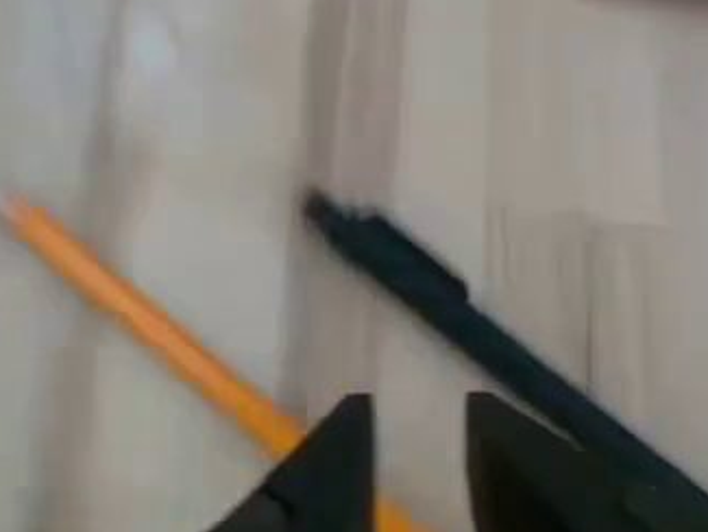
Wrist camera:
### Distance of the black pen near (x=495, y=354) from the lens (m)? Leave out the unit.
0.162

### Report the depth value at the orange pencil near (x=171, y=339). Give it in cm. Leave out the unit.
15.1

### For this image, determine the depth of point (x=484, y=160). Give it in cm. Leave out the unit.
17.5

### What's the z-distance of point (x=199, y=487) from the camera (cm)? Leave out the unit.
14.7

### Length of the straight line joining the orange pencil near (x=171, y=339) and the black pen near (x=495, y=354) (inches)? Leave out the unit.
2.9

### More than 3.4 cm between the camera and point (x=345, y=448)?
yes

